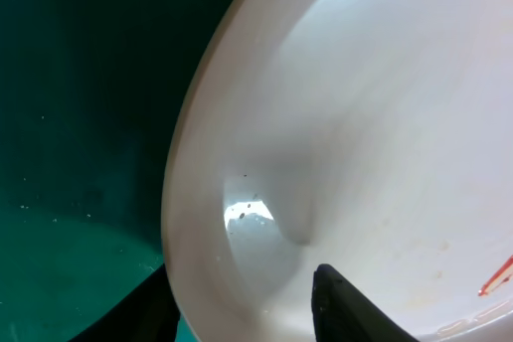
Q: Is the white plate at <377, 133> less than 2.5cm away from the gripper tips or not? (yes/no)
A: no
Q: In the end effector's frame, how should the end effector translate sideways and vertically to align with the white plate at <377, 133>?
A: 3.8cm to the right; 3.9cm up
